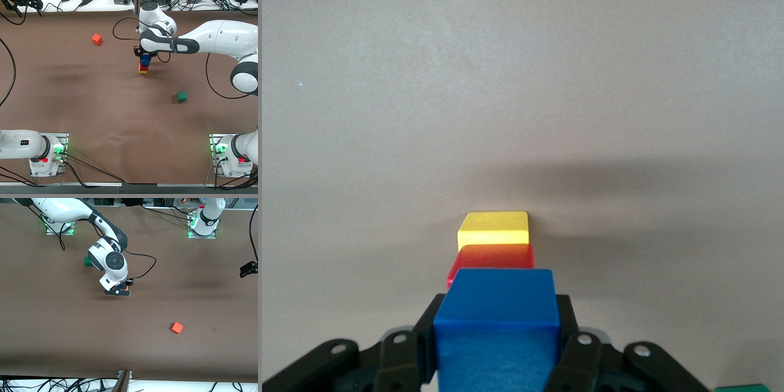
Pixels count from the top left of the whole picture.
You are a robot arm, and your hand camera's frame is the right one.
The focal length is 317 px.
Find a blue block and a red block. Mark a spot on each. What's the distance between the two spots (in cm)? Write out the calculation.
Blue block: pixel (495, 335), depth ≈ 12.3 cm
Red block: pixel (494, 256), depth ≈ 20.2 cm
Gap in the image plane ≈ 1.8 cm
Depth gap = 20.2 - 12.3 = 7.9 cm
Straight-line distance = sqrt(gap in the image plane^2 + depth gap^2) = sqrt(1.8^2 + 7.9^2) = 8.1 cm
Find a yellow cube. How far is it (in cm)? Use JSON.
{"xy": [494, 226], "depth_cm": 22.8}
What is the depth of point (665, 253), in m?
0.276
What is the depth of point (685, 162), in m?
0.256
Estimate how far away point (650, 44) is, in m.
0.234
